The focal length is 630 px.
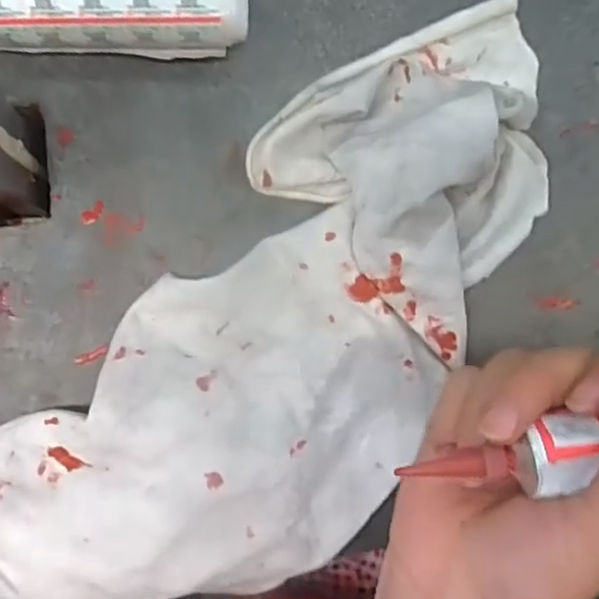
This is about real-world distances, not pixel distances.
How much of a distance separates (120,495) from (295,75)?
21.1 centimetres

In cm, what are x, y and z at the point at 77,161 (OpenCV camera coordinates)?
(-10.3, -6.4, 28.9)

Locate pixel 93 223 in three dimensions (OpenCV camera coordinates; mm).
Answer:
(-95, -35, 288)

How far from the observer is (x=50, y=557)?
27.2 centimetres

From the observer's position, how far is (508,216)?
0.995ft

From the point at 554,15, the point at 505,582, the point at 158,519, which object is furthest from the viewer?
the point at 554,15

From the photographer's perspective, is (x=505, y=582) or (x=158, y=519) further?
(x=158, y=519)

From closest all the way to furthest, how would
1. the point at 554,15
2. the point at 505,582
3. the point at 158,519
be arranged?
the point at 505,582 → the point at 158,519 → the point at 554,15

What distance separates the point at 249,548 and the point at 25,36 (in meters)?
0.247

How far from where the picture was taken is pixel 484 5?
0.305 metres

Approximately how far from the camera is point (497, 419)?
0.194 m

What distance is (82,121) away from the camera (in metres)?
0.289

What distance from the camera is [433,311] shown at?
0.966 feet

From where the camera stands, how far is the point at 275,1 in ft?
0.991

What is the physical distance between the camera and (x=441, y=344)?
29.6 cm

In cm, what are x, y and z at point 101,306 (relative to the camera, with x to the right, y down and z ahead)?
(-9.1, 0.3, 28.7)

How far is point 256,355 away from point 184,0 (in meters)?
0.157

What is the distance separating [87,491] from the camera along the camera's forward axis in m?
0.278

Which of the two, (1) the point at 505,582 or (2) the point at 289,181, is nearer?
(1) the point at 505,582

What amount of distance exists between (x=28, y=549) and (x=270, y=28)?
10.29 inches

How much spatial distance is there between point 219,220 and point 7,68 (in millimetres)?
119

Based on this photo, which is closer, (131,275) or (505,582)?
(505,582)

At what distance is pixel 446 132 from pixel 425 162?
0.056 feet
